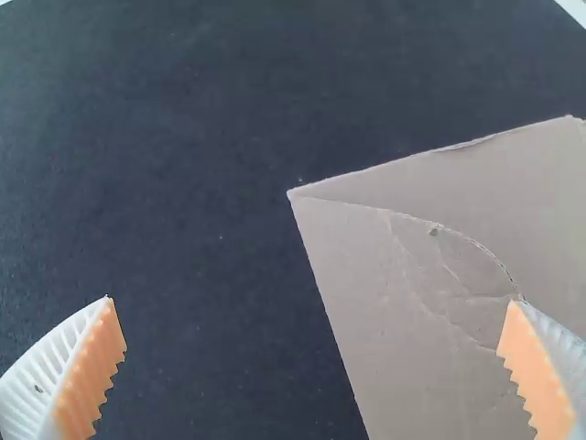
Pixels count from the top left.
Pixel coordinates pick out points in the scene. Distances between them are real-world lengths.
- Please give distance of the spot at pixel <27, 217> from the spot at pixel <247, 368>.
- The segment joining the spot at pixel <27, 217> and the spot at pixel <247, 368> has a length of 20.5 cm.
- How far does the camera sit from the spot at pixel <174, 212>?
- Along the camera's viewing axis, the spot at pixel <174, 212> is 34.4 cm out.
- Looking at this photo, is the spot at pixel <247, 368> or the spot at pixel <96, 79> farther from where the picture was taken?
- Depth comparison of the spot at pixel <247, 368> and the spot at pixel <96, 79>: the farther is the spot at pixel <96, 79>.
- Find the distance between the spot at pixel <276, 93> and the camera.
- The spot at pixel <276, 93> sits 42.0 cm from the camera.
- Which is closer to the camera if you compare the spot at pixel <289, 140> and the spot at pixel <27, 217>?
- Comparing the spot at pixel <289, 140> with the spot at pixel <27, 217>, the nearer to the camera is the spot at pixel <27, 217>.
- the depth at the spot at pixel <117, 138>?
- In camera coordinates, the spot at pixel <117, 138> has a depth of 37.6 cm.
